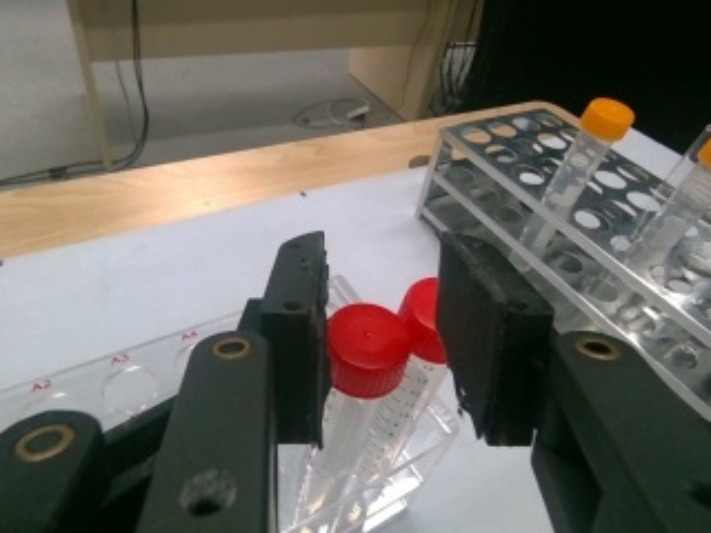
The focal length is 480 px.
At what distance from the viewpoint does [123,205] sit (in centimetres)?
35.4

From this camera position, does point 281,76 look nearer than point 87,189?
No

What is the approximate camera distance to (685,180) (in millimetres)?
234

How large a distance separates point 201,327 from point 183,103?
6.356 feet

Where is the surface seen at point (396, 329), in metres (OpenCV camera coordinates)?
(0.008, 0.013, 0.100)

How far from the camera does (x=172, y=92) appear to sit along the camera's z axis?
75.91 inches

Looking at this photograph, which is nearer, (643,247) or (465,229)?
(643,247)

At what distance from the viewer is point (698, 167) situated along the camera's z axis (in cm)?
22.7

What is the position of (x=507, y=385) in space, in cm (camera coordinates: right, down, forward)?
(2.4, 1.9, 7.7)

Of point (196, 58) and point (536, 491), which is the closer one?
point (536, 491)

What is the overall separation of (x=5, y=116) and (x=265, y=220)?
5.934 ft

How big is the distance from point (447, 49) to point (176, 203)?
1.679 metres

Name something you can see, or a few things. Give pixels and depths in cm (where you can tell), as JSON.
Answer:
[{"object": "clear plastic rack", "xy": [29, 405]}, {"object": "red-capped tube", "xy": [367, 356], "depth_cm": 9.6}]

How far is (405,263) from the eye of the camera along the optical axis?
32.5 centimetres

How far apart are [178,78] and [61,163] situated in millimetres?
746

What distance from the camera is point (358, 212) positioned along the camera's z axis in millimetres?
357

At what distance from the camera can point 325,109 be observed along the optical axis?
2.003 m

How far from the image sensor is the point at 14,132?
5.141 feet
